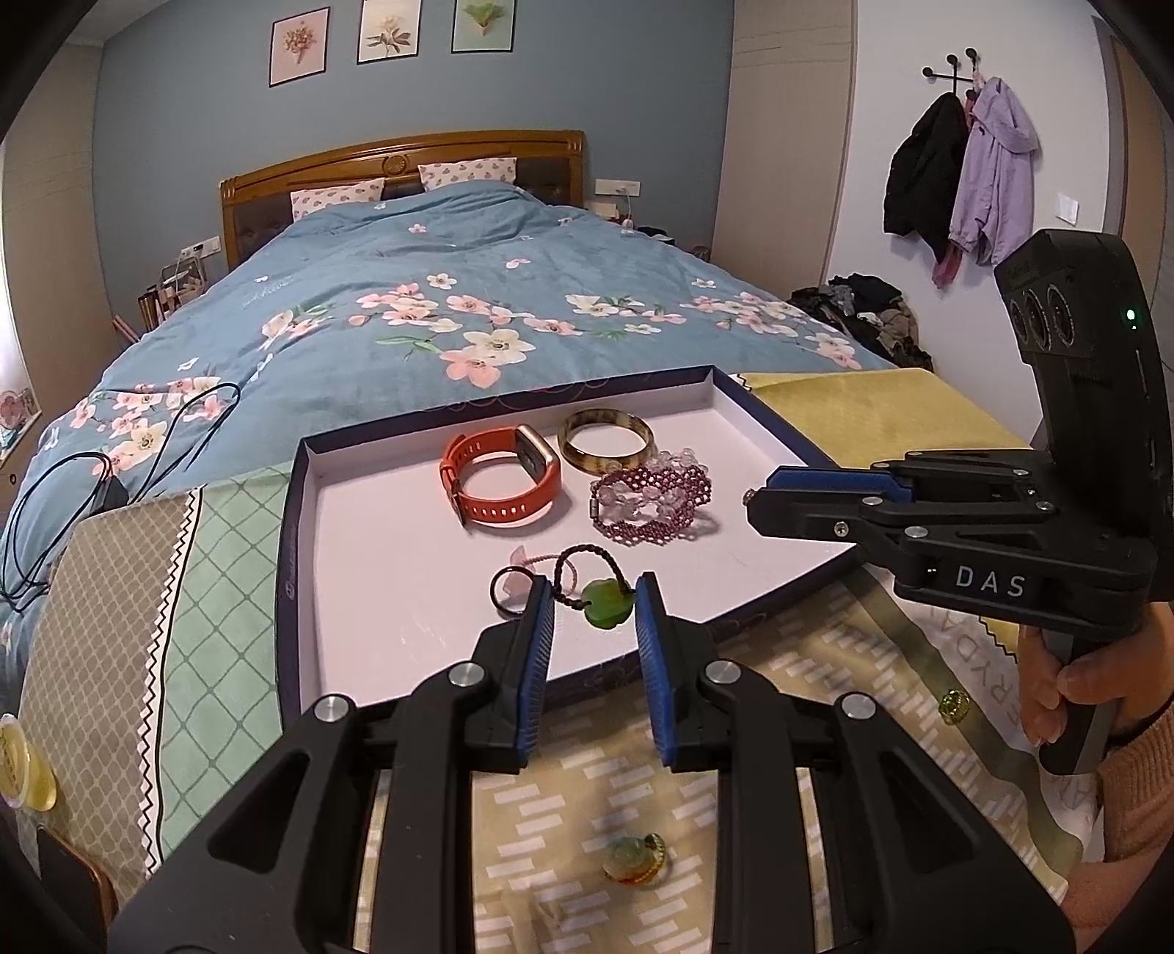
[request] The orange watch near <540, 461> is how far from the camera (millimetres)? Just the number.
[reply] 244
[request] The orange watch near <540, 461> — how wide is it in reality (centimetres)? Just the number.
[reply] 6.2
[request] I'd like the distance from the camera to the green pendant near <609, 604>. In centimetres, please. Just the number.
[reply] 12.4
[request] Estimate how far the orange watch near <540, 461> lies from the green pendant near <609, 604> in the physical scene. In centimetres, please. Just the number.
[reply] 13.2
